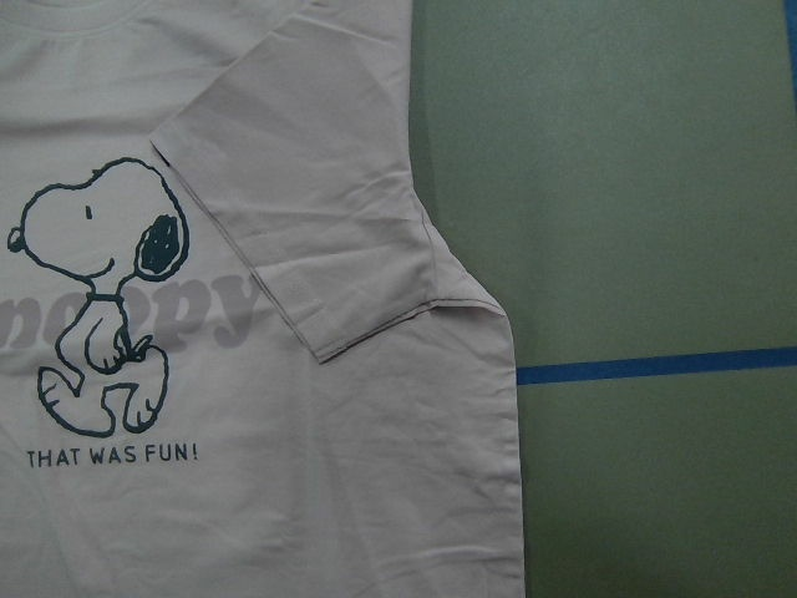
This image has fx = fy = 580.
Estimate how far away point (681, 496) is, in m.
0.304
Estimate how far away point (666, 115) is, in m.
0.314
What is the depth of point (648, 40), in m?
0.318
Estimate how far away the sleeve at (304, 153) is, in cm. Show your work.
True span ≈ 19.4 cm
Opposite edges: (269, 33), (359, 341)
Span in pixels = √((359 - 269)² + (341 - 33)²) = 321 px
Distance from the camera = focal length × true span / span in pixels = 580 × 19.4 / 321 = 35.1 cm
